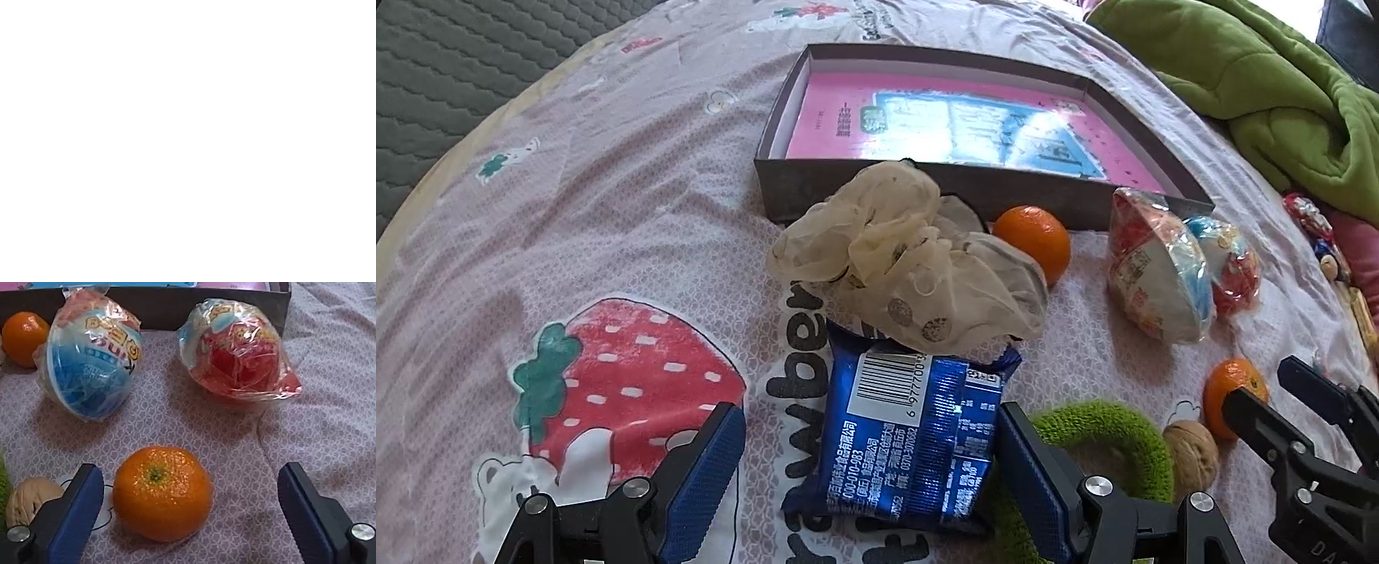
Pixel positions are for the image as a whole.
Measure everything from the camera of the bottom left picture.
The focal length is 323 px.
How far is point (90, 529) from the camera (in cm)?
9.7
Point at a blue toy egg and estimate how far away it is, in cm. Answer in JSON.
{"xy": [90, 359], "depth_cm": 13.6}
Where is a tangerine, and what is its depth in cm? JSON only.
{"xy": [162, 492], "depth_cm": 11.4}
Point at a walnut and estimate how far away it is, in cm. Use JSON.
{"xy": [30, 498], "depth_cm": 11.4}
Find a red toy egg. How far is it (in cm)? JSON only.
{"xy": [235, 354], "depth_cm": 14.0}
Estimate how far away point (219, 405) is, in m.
0.168
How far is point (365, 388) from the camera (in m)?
0.181
